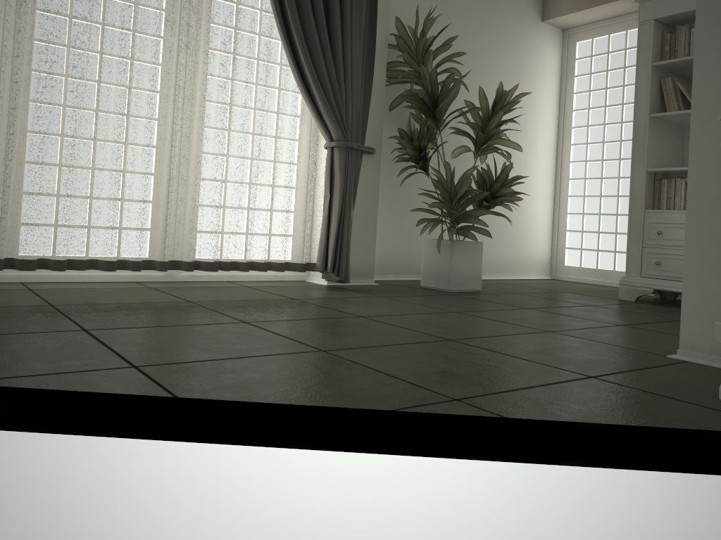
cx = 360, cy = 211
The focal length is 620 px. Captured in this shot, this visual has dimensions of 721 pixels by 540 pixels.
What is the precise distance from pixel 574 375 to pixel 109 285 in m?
2.59

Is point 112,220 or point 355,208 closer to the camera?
point 112,220

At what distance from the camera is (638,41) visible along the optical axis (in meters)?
4.51

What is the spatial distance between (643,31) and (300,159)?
2650mm

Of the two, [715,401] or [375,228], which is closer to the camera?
[715,401]

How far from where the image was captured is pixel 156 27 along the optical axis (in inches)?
136

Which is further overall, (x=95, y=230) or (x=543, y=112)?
(x=543, y=112)

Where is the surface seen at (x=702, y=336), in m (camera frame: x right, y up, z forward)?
(1.24, -0.46, 2.26)

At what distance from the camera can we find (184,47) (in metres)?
3.61

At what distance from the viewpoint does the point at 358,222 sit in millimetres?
4409

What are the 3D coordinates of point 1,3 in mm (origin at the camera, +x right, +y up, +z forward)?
(-1744, 1011, 3015)

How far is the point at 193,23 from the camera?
3.63 meters

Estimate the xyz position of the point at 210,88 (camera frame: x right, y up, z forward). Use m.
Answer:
(-0.90, 0.74, 3.73)

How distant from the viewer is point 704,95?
231 cm

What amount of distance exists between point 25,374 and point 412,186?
3.81m

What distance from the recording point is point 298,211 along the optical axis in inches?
159

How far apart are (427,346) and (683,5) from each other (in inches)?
134

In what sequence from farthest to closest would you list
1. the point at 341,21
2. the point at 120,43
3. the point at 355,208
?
the point at 355,208 > the point at 341,21 > the point at 120,43

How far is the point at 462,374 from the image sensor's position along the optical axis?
185 cm

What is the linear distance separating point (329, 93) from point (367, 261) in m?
1.27

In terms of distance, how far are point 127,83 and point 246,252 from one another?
3.87 feet

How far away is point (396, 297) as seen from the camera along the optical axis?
12.4ft

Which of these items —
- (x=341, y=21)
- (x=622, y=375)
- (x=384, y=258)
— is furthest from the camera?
(x=384, y=258)
